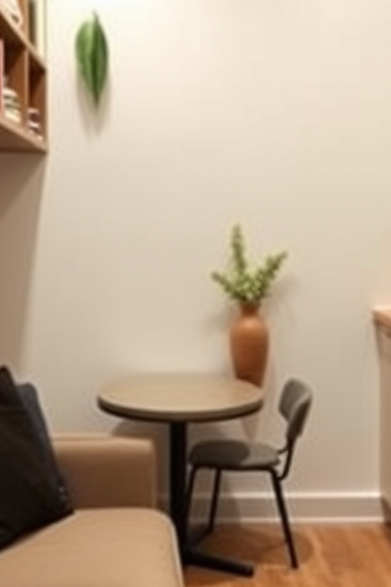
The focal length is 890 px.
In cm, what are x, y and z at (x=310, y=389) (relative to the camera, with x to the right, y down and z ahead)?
(54, 44, 420)

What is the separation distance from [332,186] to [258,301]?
2.16 feet

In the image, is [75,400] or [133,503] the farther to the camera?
[75,400]

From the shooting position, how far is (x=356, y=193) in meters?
4.21

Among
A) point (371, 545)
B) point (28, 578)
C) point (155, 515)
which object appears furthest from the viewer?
point (371, 545)

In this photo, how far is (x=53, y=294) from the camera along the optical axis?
4.21 meters

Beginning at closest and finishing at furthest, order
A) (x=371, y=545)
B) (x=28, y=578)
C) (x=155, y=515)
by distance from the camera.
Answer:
(x=28, y=578), (x=155, y=515), (x=371, y=545)

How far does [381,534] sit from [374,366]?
0.76 metres

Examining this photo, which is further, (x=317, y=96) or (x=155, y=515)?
(x=317, y=96)

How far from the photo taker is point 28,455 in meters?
2.75

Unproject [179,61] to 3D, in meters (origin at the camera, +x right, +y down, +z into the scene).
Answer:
(-0.07, -1.10, 4.12)

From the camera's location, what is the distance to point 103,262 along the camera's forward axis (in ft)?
13.8

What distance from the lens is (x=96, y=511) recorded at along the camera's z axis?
117 inches

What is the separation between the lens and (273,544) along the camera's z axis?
406cm

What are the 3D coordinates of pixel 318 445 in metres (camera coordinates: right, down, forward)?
(0.59, 0.72, 4.31)

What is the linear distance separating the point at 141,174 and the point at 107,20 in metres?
0.74

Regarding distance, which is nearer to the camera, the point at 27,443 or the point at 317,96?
the point at 27,443

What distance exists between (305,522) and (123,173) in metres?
1.86

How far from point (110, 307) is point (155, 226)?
17.3 inches

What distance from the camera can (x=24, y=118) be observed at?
12.0 ft

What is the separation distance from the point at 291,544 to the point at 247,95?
2.03m

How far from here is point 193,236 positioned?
420 cm

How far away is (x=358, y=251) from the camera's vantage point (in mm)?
4240
